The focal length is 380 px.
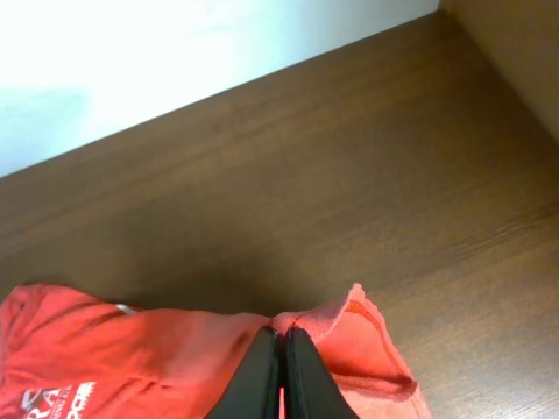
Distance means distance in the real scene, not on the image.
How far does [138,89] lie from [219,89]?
5.35 inches

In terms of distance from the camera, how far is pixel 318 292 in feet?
1.704

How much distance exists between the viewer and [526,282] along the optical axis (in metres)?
0.498

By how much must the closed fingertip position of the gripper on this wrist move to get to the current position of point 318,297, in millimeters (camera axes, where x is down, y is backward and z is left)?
(86, -422, -53)

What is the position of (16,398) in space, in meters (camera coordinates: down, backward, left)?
(0.247, -0.491, 0.343)

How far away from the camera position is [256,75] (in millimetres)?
662

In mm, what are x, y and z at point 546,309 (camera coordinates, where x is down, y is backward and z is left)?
(129, -484, -346)

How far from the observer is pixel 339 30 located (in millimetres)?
644

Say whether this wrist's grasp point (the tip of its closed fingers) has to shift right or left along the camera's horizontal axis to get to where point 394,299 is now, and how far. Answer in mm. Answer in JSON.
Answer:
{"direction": "right", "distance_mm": 154}

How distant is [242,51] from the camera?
1.979 ft

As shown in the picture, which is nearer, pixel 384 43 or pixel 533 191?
pixel 533 191

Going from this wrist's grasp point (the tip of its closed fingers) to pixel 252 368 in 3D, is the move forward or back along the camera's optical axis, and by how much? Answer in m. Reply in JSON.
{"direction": "back", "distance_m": 0.025}

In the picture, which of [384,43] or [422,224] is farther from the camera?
[384,43]

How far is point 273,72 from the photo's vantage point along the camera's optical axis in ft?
2.205

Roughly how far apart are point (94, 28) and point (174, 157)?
0.215m

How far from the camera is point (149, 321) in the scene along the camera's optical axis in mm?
507

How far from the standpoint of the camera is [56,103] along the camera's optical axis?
555mm

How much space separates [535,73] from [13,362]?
853 mm

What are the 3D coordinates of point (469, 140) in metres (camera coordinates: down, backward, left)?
(-0.108, -0.586, -0.298)

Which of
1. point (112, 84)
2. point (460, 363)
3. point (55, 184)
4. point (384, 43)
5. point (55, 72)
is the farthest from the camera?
point (384, 43)

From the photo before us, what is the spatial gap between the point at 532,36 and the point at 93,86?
0.650 m

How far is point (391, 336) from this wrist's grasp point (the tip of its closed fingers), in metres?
0.440

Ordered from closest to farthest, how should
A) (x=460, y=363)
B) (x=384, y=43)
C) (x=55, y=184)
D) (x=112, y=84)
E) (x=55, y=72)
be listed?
(x=460, y=363)
(x=55, y=72)
(x=112, y=84)
(x=55, y=184)
(x=384, y=43)

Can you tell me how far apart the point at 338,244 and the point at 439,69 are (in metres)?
0.363

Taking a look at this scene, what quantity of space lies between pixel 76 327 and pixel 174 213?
205 millimetres

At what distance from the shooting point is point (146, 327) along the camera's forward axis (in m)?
0.503

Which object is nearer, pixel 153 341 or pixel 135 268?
pixel 153 341
